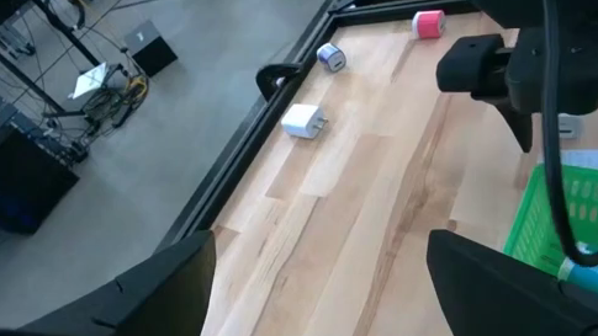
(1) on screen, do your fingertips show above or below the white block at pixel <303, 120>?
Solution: The fingertips appear below the white block at pixel <303, 120> in the photo.
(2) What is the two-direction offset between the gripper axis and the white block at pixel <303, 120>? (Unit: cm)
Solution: Move the gripper 1 cm to the right and 5 cm down.
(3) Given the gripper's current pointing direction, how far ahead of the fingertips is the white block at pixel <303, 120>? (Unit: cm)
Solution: Roughly 41 cm ahead of the tips.
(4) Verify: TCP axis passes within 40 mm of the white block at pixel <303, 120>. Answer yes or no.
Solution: No
